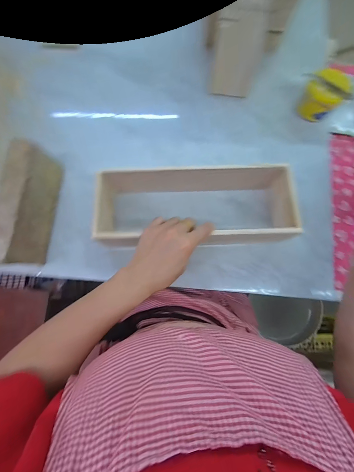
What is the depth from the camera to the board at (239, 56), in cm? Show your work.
Edges: (246, 8), (233, 97)
Real size across the line of sight ≈ 18.2 cm
Size in the image = sqrt((246 - 233)^2 + (97 - 8)^2) = 90 px
Focal length ≈ 210 px
Distance from the camera = focal length * real size / size in the image = 210 * 18.2 / 90 = 42.5 cm
